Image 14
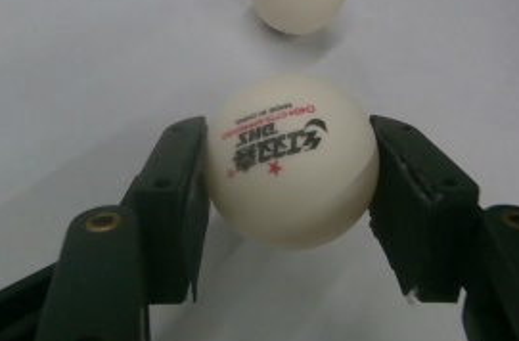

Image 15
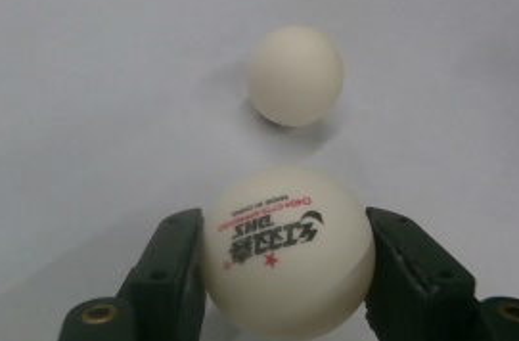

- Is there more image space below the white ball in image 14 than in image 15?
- Yes
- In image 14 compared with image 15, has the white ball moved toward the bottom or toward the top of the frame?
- Toward the top
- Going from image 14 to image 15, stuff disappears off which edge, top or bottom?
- Bottom
